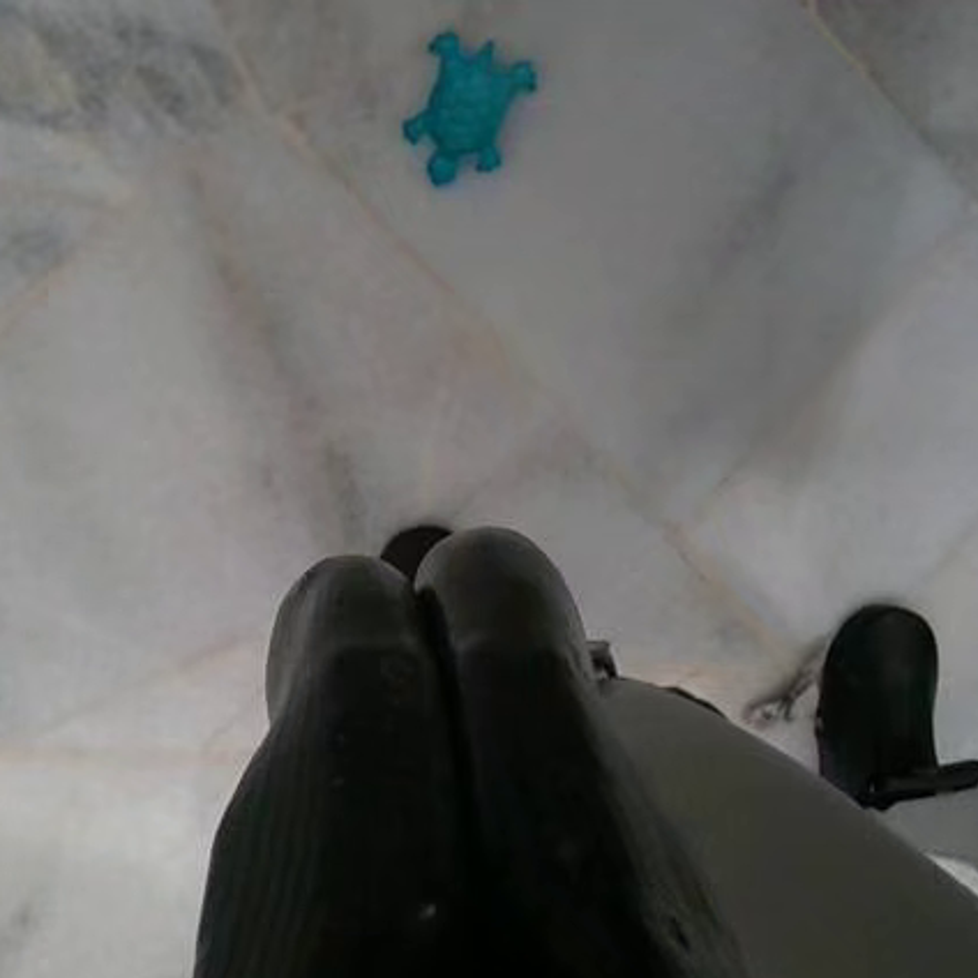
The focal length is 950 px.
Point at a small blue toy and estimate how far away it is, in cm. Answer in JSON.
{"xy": [464, 104], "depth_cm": 58.7}
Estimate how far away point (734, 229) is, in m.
0.596
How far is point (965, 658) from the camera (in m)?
0.623
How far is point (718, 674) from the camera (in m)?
0.631
